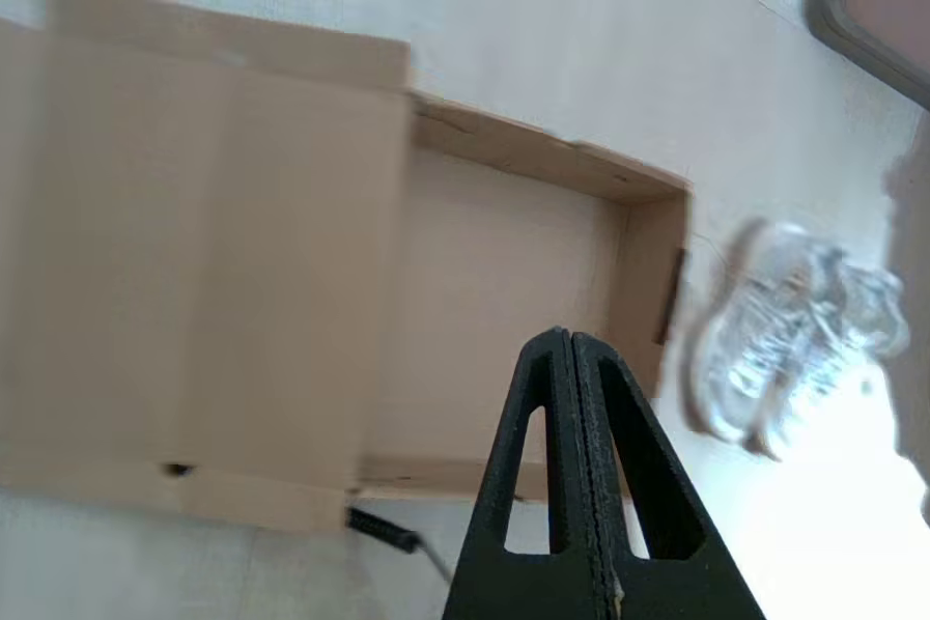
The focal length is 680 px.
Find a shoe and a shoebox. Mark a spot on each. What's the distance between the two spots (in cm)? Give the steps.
Shoe: at (756, 330), depth ≈ 89.3 cm
Shoebox: at (231, 252), depth ≈ 59.6 cm
Gap across the image ≈ 57.3 cm
Depth gap = 89.3 − 59.6 = 29.7 cm
Straight-line distance = √(gap across the image² + depth gap²) = √(57.3² + 29.7²) = 64.5 cm
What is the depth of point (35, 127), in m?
0.579
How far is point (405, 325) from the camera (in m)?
0.726
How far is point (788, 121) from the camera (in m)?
0.927
